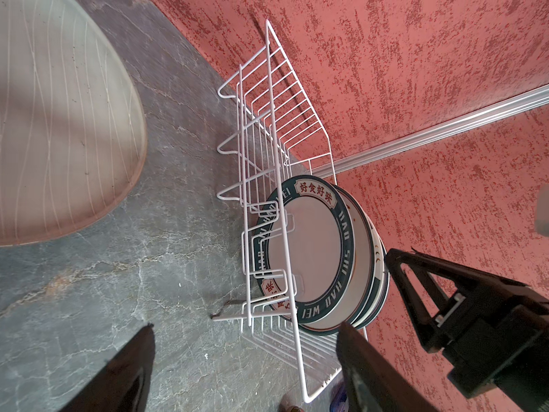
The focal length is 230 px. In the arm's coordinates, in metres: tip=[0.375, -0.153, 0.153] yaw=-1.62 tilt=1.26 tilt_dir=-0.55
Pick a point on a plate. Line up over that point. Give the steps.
Plate: at (320, 236)
Going straight down, the gripper lands at: (80, 340)
Error right in the image ≈ 0.190 m
Error up in the image ≈ 0.108 m
Image right, in the arm's axes = (cos(yaw), sin(yaw)) = (cos(-1.62), sin(-1.62)) = (-0.049, -0.999)
Image up, in the arm's axes = (-sin(yaw), cos(yaw)) = (0.999, -0.049)
Move = error right · image right + error up · image up = 0.190 · (-0.049, -0.999) + 0.108 · (0.999, -0.049) = (0.099, -0.195) m
Goal = tip + move = (0.375, -0.153) + (0.099, -0.195) = (0.474, -0.348) m
Length of the move = √(0.099² + (-0.195)²) = 0.219 m
Lined up already (within 0.02 m)? 0.219 ≥ 0.02, so no
